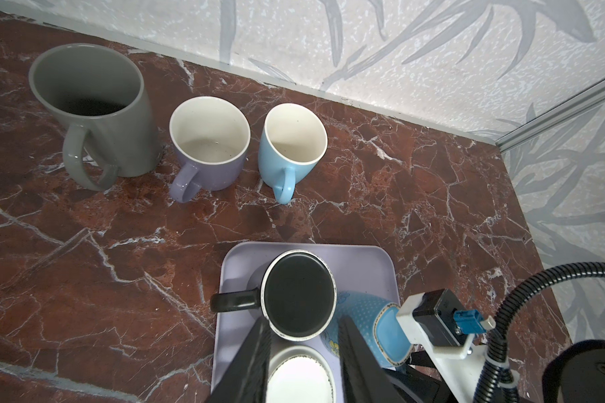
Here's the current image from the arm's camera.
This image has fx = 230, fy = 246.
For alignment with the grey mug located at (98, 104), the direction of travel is left.
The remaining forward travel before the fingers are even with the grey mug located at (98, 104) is 8 in.
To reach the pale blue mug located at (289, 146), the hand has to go left.
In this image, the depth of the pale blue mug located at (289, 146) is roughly 13 in.
